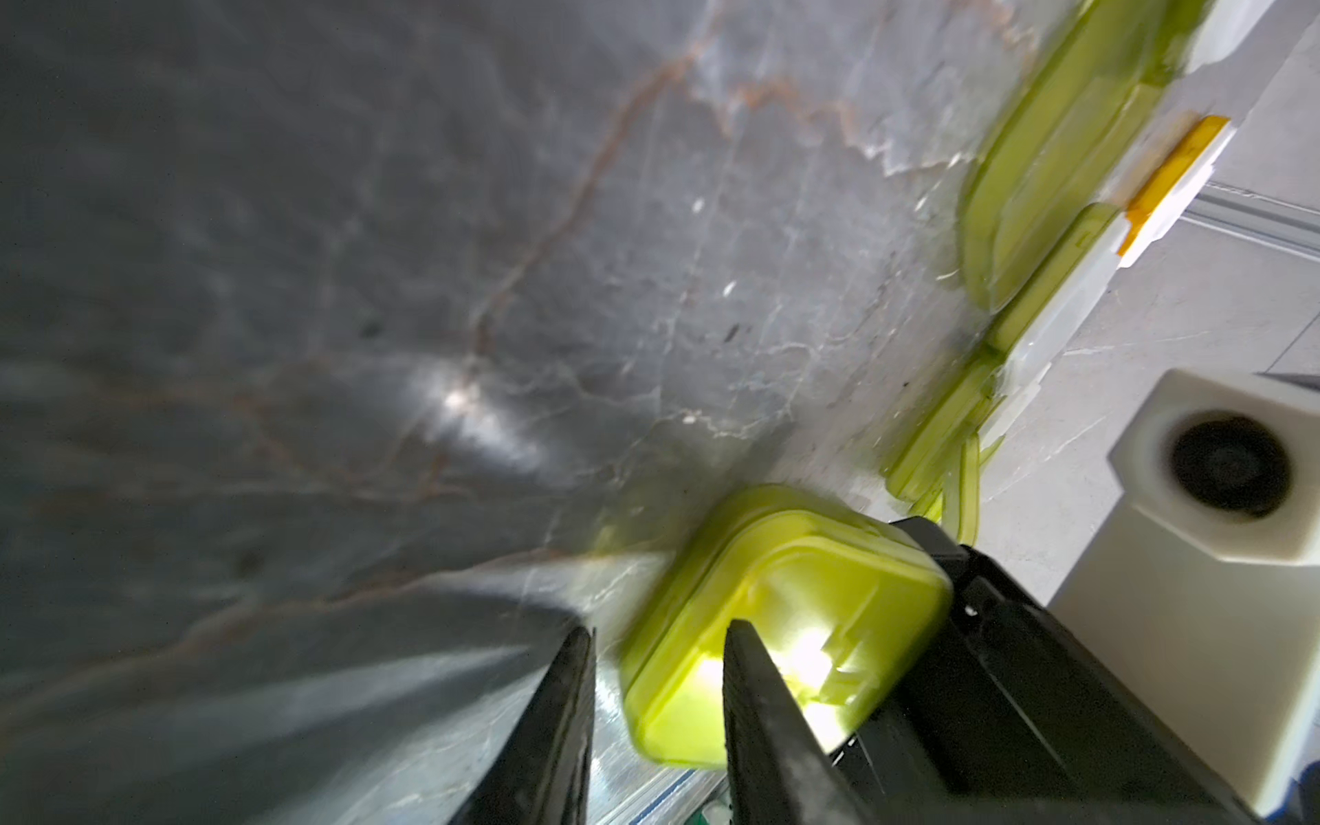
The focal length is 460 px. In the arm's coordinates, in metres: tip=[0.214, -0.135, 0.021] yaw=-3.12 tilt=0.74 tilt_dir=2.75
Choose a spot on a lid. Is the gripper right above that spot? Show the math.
Lid: pixel (1111, 29)
Going straight down, the gripper lands at: (658, 655)
Gap right in the picture ≈ 0.119 m
Gap up in the picture ≈ 0.089 m
Picture right, in the arm's axes = (cos(yaw), sin(yaw)) = (cos(-3.12), sin(-3.12)) = (-1.000, -0.022)
Picture up, in the arm's axes = (-sin(yaw), cos(yaw)) = (0.022, -1.000)
Move = gap right × picture right + gap up × picture up = 0.119 × (-1.000, -0.022) + 0.089 × (0.022, -1.000) = (-0.117, -0.092) m
Goal = tip + move = (0.214, -0.135) + (-0.117, -0.092) = (0.097, -0.227) m
Distance to move = √((-0.117)² + (-0.092)²) = 0.149 m
Lined up (within 0.02 m)? 0.149 ≥ 0.02, so no
